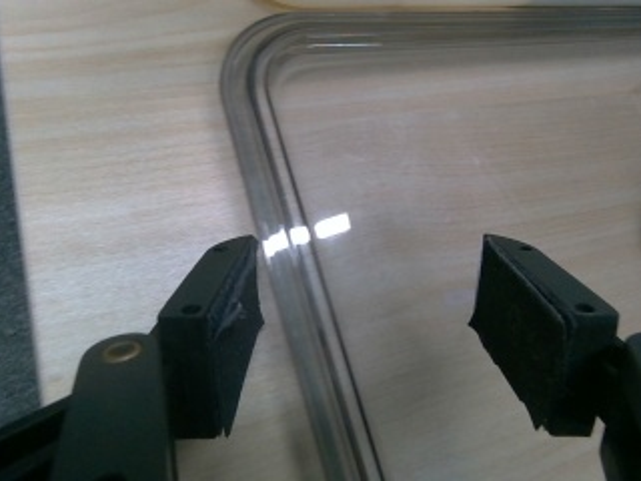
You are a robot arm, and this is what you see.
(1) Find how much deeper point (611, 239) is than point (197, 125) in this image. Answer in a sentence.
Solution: The distance from the camera to point (611, 239) exceeds that to point (197, 125) by 30 mm.
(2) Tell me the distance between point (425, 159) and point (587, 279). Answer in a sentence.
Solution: The straight-line distance between point (425, 159) and point (587, 279) is 66 mm.
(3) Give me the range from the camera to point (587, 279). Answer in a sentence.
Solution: The z-distance from the camera to point (587, 279) is 139 mm.
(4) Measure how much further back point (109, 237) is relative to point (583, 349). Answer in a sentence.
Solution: The depth offset of point (109, 237) relative to point (583, 349) is 40 mm.
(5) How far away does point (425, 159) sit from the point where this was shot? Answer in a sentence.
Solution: From the lens, point (425, 159) is about 135 mm away.
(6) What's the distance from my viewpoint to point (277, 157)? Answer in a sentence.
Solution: Point (277, 157) lies at roughly 121 mm from the camera.
